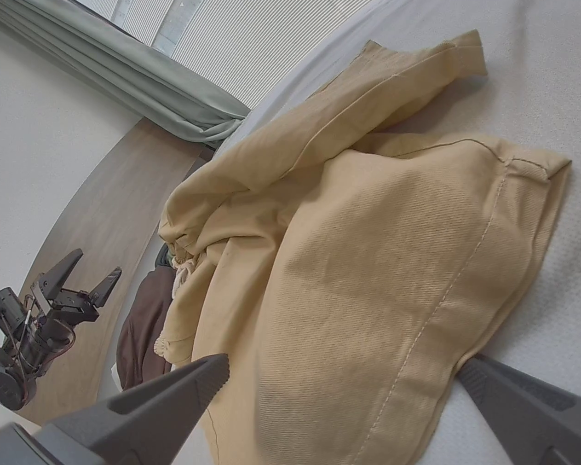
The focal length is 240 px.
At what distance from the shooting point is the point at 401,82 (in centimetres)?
9.5

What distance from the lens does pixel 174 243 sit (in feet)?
1.11

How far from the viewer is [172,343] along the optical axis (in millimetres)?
258

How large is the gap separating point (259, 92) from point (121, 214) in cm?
88.6

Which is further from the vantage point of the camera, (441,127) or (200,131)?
(200,131)

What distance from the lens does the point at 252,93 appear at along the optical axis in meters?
1.19

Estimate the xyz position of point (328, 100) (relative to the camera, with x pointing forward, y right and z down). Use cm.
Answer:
(11.5, 1.8, -6.9)

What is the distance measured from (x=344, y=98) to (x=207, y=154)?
1.39 metres

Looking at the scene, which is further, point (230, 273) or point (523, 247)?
point (230, 273)

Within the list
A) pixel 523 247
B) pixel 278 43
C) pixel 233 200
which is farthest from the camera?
pixel 278 43

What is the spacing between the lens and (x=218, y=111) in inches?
46.19

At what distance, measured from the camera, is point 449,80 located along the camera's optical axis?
0.09 metres

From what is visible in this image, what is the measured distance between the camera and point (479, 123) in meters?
0.08

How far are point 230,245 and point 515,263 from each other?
18.4cm

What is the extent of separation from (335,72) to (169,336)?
41.2 cm

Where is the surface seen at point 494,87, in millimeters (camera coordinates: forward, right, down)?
(77, 94, -73)

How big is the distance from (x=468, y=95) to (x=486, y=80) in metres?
0.01

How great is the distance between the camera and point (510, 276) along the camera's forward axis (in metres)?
0.05

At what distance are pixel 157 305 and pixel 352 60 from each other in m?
0.50

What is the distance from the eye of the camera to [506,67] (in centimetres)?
7.3

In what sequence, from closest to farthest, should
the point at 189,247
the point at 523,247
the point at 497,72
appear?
the point at 523,247, the point at 497,72, the point at 189,247

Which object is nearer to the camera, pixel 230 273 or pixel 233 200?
pixel 230 273

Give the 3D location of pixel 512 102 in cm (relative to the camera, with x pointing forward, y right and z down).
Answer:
(6.7, 9.3, -5.9)
